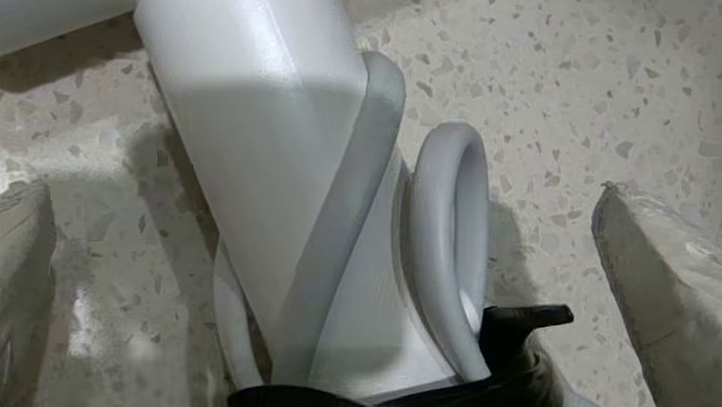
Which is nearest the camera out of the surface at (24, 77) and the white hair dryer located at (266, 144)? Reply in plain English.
When the surface at (24, 77) and the white hair dryer located at (266, 144) are compared by distance to the camera, the closer is the white hair dryer located at (266, 144).

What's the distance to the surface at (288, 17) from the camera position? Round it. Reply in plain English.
From the viewpoint of this photo, the surface at (288, 17) is 11 centimeters away.

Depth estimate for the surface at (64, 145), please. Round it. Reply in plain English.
The surface at (64, 145) appears at a camera distance of 15 centimeters.

